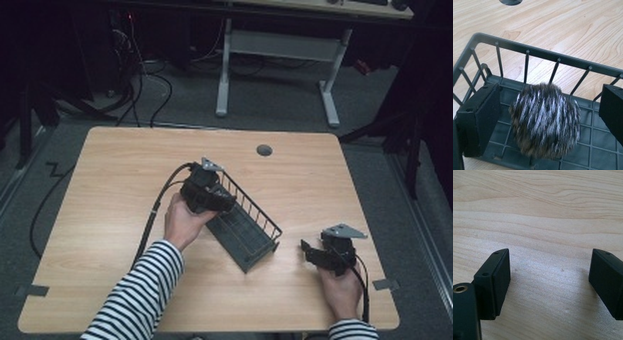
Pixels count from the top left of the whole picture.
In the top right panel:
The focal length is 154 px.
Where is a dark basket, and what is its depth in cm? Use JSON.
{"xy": [568, 61], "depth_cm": 12.9}
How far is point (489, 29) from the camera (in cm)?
27.2
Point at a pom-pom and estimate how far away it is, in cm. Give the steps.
Location: (545, 119)
Edges: (544, 83), (544, 158)
Span in pixels = 158 - 83 = 75 px
Physical span ≈ 5.7 cm
Distance from the camera = focal length × physical span / span in pixels = 154 × 5.7 / 75 = 11.7 cm
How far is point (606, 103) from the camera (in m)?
0.093
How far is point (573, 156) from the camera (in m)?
0.159
